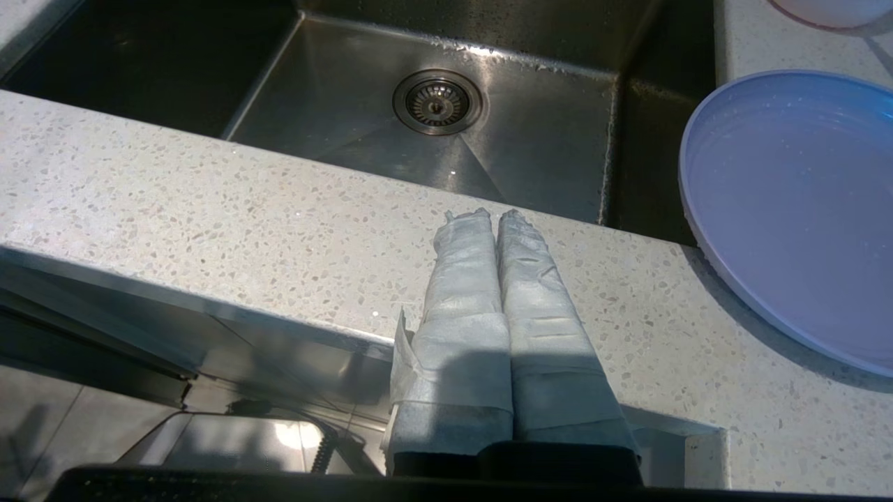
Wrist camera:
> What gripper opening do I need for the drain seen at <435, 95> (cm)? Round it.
12
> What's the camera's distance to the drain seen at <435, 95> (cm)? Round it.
64
